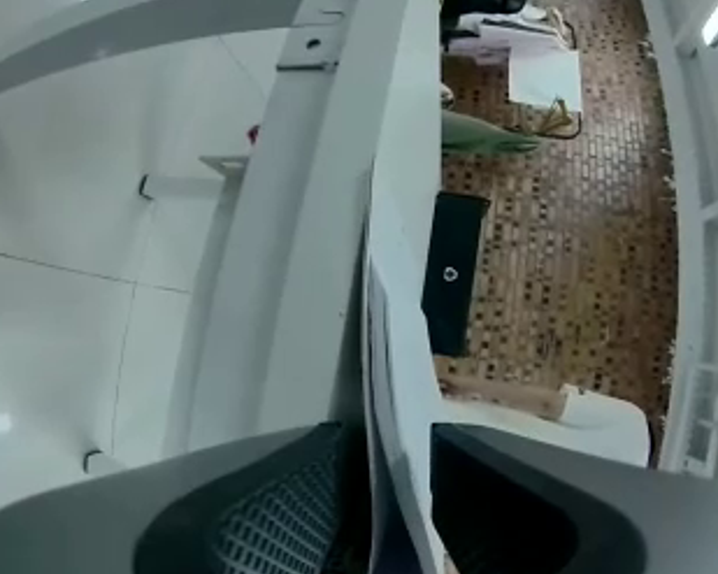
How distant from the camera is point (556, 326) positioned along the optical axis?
6.629 feet

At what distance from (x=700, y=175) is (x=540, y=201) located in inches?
54.65

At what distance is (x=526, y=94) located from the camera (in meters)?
1.818

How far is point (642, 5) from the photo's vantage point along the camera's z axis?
205.6 centimetres

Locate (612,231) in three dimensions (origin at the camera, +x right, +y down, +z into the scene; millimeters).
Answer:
(1694, -355, 1995)

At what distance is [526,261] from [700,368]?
138.8 cm

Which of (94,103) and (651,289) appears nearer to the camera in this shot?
(94,103)

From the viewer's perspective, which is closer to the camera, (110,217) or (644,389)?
(110,217)

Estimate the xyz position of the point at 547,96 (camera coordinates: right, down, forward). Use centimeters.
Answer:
(114.3, -115.8, 178.3)

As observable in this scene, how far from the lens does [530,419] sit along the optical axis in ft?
3.106

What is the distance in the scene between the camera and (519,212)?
7.060 ft

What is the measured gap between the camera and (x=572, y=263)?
2.038 m

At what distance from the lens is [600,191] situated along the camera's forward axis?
2039mm

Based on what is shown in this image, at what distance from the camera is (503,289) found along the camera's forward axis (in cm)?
212.3

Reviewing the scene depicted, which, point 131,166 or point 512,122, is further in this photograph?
point 512,122

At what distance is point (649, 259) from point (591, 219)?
49.5cm

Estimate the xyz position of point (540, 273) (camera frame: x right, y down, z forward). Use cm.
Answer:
(116.2, -7.9, 207.9)

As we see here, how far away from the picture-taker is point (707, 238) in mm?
1842

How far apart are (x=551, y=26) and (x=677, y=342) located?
224.0 cm

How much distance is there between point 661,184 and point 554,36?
4.273 ft

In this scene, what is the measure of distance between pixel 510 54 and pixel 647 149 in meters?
1.257
